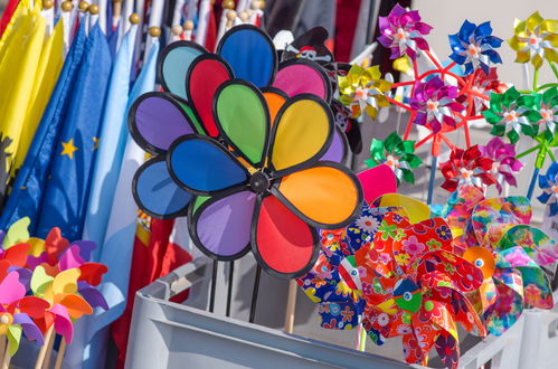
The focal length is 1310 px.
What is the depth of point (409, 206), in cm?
179.3
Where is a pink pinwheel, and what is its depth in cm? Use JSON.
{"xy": [435, 104], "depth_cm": 189.0}
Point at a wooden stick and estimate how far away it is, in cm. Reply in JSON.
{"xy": [290, 306], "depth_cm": 204.8}
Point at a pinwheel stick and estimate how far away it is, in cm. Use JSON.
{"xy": [229, 285], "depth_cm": 191.2}
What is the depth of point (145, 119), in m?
1.835
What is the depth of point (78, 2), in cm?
230.9
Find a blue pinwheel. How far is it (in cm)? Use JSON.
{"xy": [474, 47], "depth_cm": 185.1}
